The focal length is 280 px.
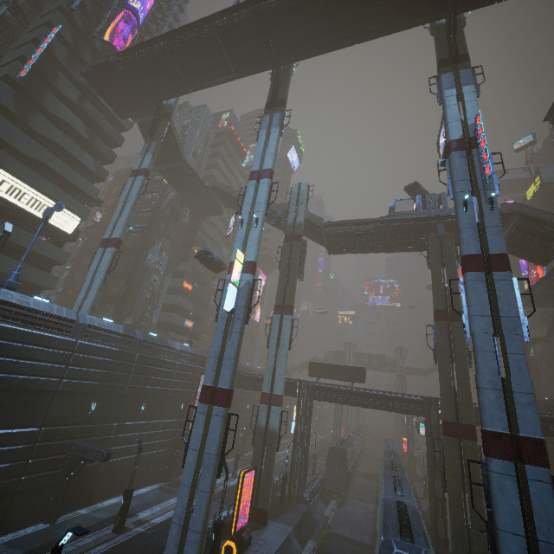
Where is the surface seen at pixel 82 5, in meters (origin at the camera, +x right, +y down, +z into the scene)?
(-23.37, -32.64, 33.31)

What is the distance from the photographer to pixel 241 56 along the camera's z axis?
2822 cm

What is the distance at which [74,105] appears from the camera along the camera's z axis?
3278cm

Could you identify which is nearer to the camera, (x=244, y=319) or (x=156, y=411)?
(x=244, y=319)

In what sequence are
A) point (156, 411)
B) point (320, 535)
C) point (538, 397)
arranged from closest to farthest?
1. point (320, 535)
2. point (156, 411)
3. point (538, 397)

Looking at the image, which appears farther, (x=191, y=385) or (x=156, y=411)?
(x=191, y=385)

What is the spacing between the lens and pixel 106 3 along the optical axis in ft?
118

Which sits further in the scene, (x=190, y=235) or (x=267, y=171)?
(x=190, y=235)

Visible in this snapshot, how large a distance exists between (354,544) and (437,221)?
3205 centimetres

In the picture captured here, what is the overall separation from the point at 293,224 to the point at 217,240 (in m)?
26.4

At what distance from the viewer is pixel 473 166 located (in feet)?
60.2

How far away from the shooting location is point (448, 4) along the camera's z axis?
2252cm

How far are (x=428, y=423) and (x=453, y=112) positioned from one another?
2803 cm

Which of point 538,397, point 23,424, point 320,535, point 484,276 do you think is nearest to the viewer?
point 484,276

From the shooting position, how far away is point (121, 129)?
39000mm

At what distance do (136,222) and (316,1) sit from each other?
38.9 meters

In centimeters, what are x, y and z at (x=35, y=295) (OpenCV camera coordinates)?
(-1778, 137, 2036)

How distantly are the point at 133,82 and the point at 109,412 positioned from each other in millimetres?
35517

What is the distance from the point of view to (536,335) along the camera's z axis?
41938mm

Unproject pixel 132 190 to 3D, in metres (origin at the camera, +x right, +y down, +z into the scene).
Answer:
(-15.68, -9.41, 29.95)

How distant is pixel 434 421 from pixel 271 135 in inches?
1340

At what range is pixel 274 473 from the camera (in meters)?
38.4

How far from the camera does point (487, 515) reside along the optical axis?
11.7m
